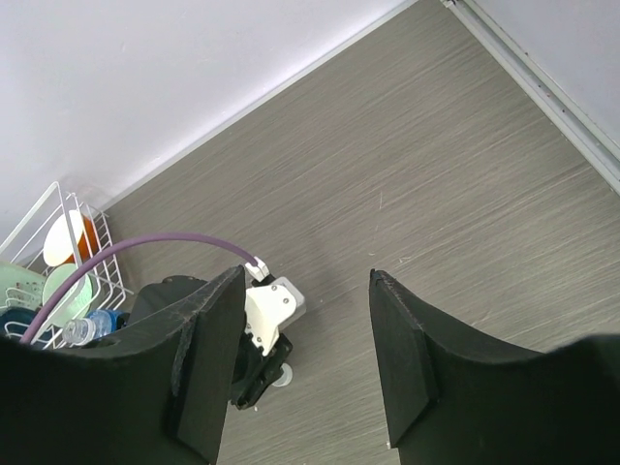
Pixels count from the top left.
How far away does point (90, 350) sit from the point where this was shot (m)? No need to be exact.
Roughly 0.07 metres.

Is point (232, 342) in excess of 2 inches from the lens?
Yes

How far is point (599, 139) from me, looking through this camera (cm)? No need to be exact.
Somewhere near 45 centimetres.

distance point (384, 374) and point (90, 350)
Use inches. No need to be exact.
Just about 3 inches.

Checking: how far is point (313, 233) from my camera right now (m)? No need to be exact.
0.58 metres from the camera.

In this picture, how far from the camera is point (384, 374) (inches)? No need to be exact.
Roughly 5 inches from the viewpoint.

